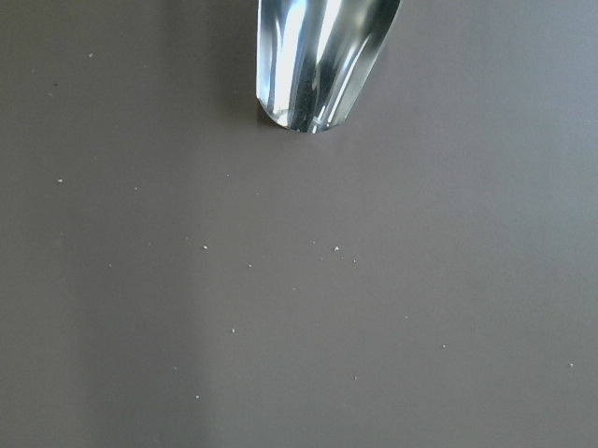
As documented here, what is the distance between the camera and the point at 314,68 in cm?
31.6

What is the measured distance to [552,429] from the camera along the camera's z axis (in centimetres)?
36.8

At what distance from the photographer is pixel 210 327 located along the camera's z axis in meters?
0.339

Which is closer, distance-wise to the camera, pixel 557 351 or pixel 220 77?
pixel 220 77

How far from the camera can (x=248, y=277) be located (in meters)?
0.339

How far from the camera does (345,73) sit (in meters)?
0.315

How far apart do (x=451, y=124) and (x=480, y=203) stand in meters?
0.068

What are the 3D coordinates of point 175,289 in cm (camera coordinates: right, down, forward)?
(-9.7, 5.2, 33.5)

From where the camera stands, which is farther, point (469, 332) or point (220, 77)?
point (469, 332)

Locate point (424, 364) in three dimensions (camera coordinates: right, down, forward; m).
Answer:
(0.102, 0.117, 0.355)

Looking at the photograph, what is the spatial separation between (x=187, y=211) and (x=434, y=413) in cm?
26.0

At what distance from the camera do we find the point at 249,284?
33.9cm

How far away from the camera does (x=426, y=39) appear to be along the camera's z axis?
34.0 cm

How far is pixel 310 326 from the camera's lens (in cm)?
34.5

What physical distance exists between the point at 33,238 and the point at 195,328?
0.139 m

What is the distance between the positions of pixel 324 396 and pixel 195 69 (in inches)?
10.86

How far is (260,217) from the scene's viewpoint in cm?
33.7

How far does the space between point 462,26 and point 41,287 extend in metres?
0.383

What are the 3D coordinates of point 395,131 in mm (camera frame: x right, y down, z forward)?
(76, -73, 342)

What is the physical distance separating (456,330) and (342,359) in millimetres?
97

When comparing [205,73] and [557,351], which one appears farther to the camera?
[557,351]
